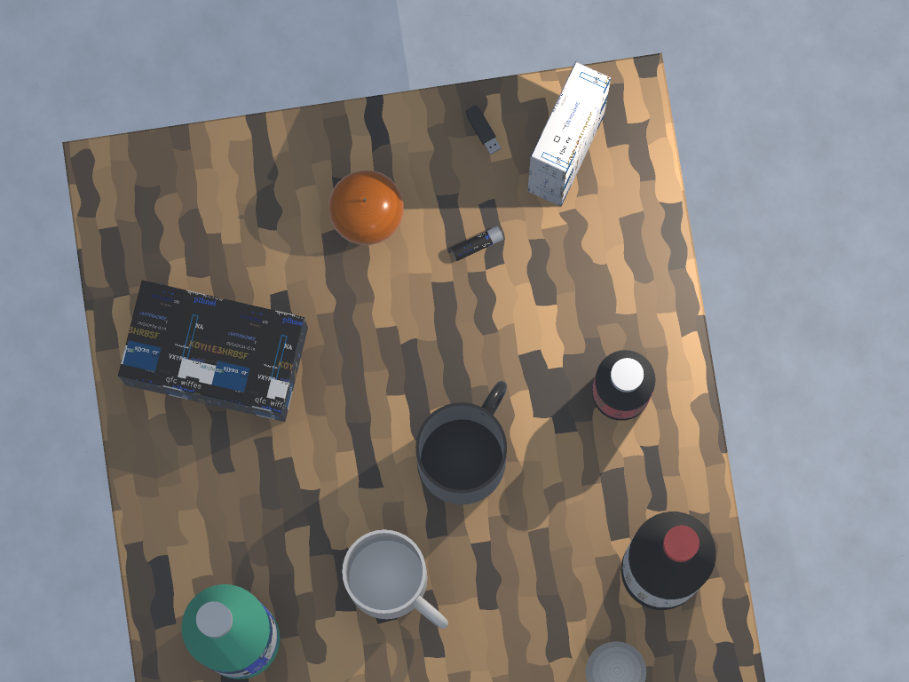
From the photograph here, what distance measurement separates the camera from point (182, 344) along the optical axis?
294.7 centimetres

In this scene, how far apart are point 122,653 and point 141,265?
99.9 centimetres

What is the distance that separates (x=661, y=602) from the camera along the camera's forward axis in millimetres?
2870

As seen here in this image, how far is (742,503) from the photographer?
12.888 ft

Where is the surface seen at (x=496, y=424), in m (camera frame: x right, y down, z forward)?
(0.039, 0.077, 2.895)

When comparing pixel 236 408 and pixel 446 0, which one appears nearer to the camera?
pixel 236 408

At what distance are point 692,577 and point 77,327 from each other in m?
1.400

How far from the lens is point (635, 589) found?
2888mm

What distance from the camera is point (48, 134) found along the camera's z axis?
4004mm

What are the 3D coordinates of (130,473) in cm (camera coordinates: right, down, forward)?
(-30.9, 12.6, 299.6)

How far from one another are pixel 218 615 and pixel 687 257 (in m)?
0.633

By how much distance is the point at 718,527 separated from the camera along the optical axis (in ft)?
9.791

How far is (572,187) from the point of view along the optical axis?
3.034 m

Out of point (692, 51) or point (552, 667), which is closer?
point (552, 667)

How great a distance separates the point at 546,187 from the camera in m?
2.976

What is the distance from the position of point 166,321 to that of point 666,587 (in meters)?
0.543
